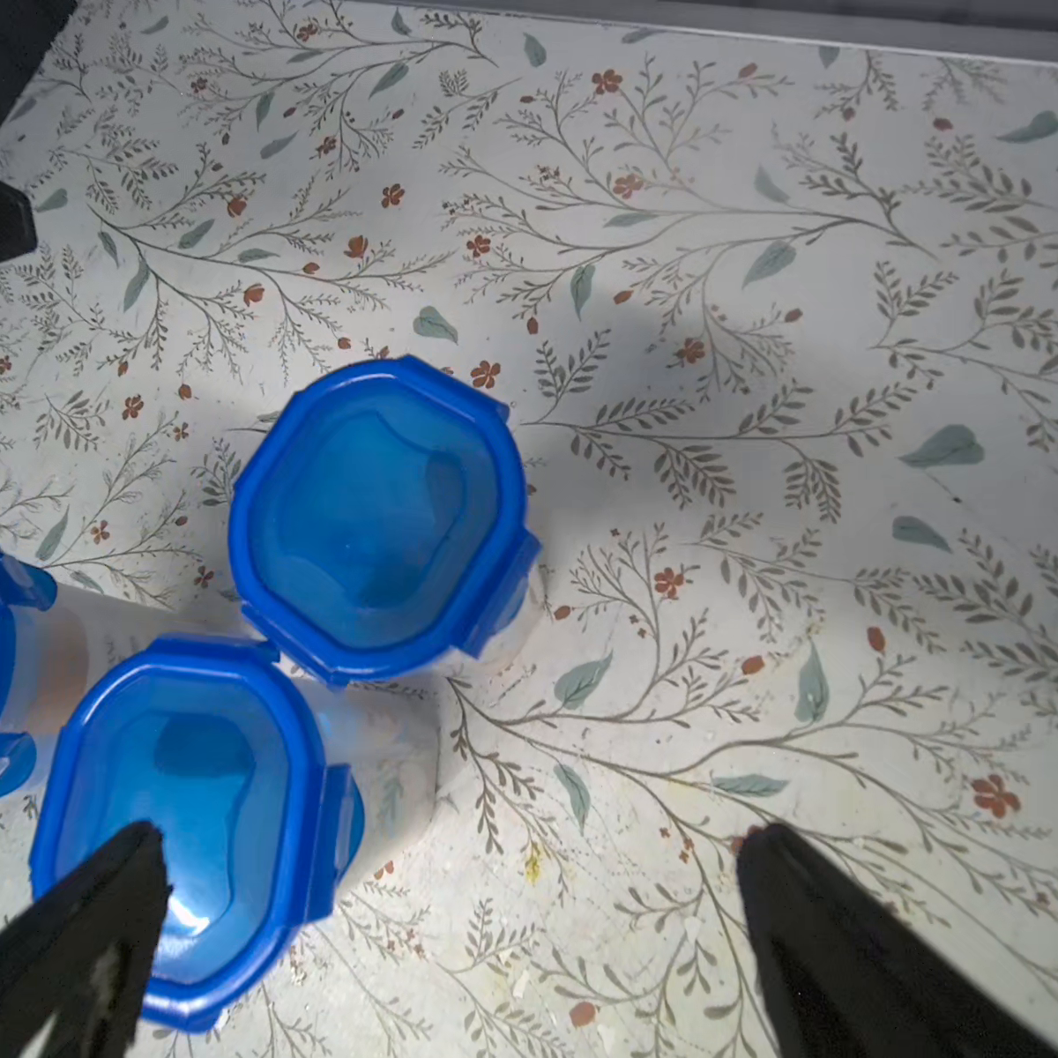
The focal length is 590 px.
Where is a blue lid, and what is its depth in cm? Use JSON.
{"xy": [385, 545], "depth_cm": 17.3}
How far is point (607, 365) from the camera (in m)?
0.319
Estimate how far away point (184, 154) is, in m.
0.446
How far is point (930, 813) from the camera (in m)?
0.235
